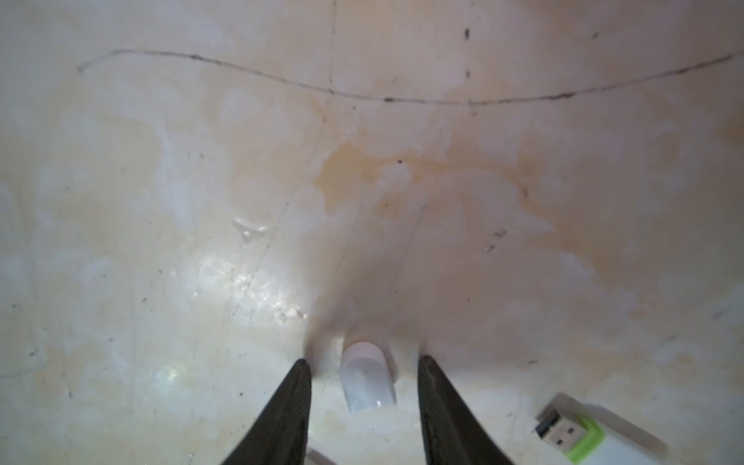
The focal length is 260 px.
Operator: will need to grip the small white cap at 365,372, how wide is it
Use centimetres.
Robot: Probably around 1.7 centimetres.
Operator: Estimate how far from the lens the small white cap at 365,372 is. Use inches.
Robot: Roughly 3.5 inches.
